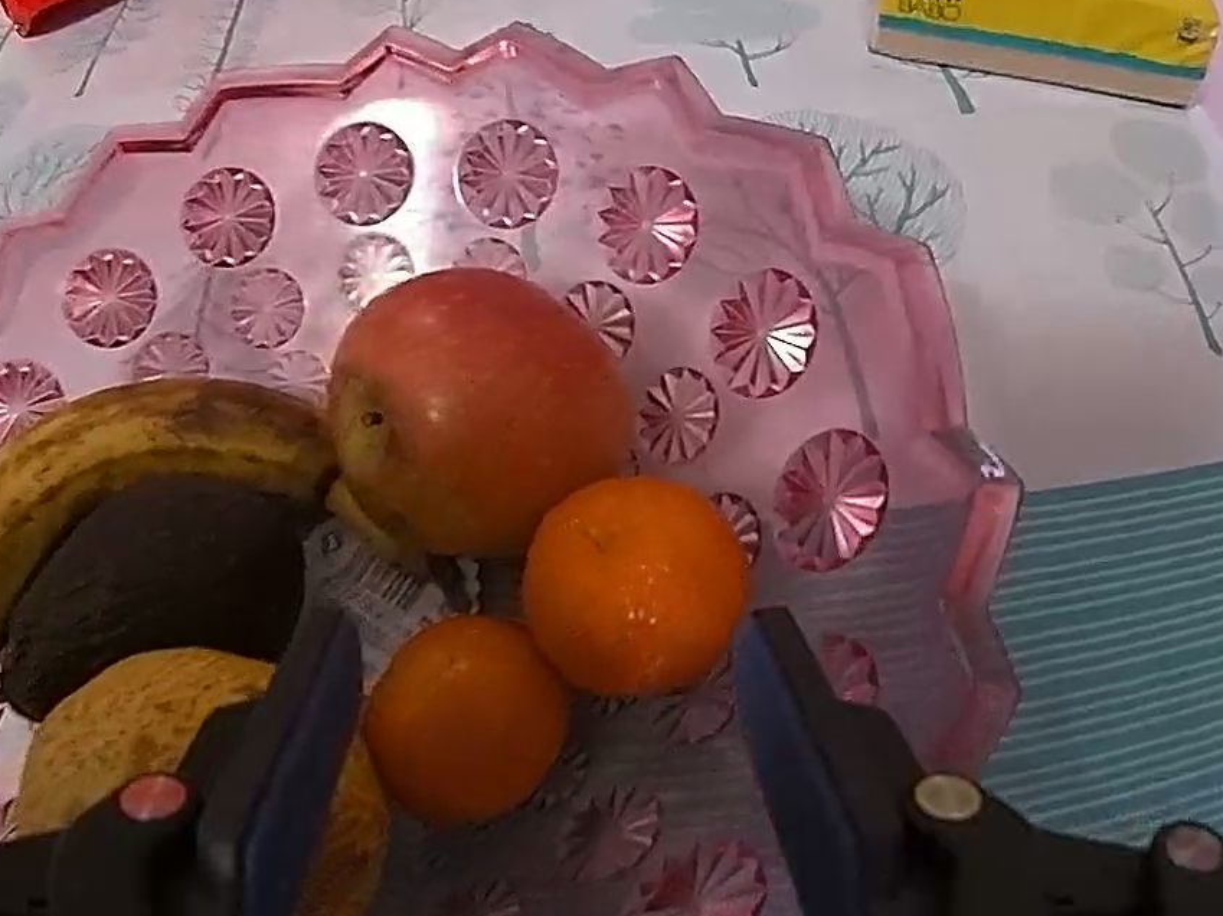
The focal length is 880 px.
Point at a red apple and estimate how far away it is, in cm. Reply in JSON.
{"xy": [474, 402], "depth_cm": 17.8}
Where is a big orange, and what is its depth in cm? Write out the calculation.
Location: (634, 591)
Edge pixels: (523, 586), (748, 586)
Span in the image = 748 - 523 = 225 px
Real span ~ 4.3 cm
Distance = focal length * real span / span in the image = 880 * 4.3 / 225 = 16.8 cm
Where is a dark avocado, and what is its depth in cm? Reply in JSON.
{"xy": [179, 559], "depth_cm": 17.6}
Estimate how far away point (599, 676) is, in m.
0.16
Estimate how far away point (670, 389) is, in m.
0.21
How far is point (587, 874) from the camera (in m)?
0.16
